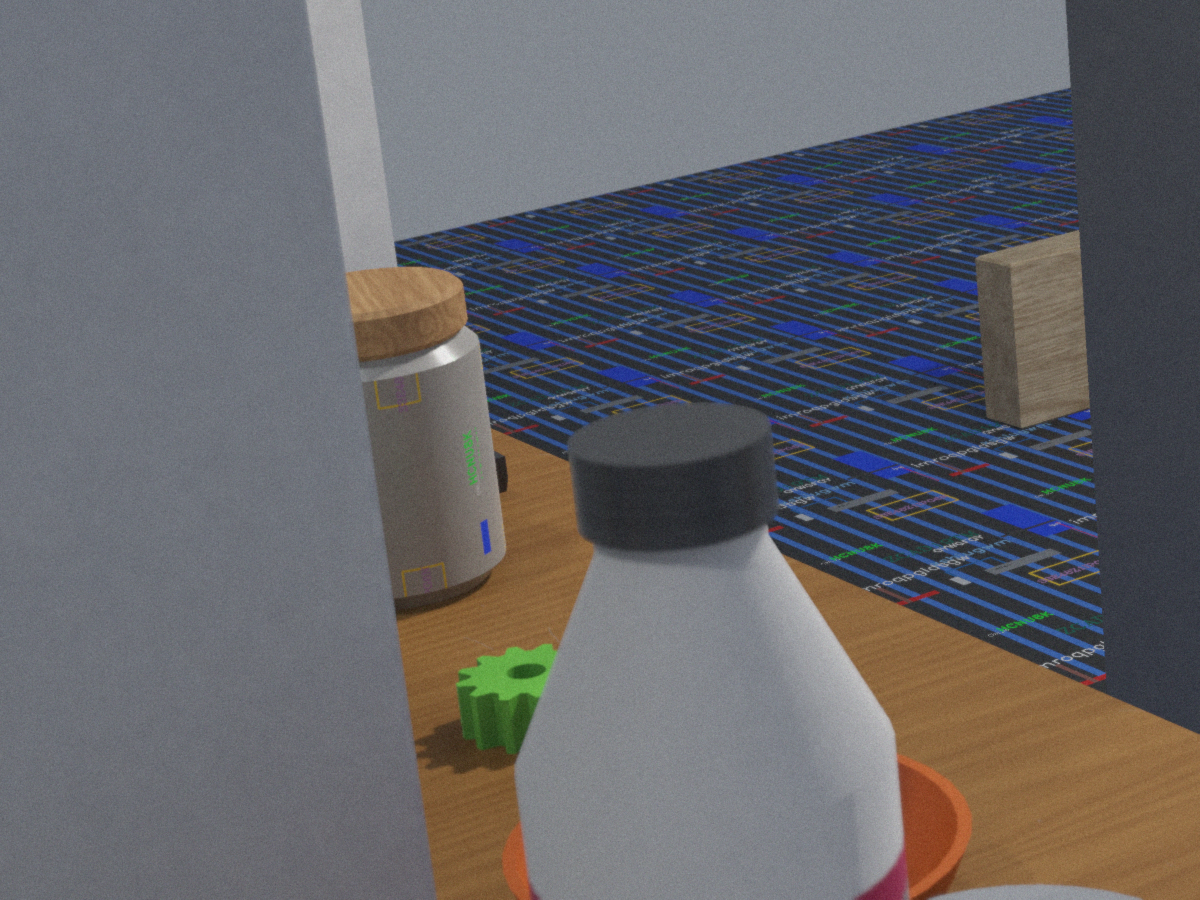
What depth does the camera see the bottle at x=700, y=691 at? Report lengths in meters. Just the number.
0.37

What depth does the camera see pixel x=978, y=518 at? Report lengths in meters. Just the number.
3.41

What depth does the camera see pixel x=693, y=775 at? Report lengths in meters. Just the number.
0.37

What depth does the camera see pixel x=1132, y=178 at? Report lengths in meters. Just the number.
1.97

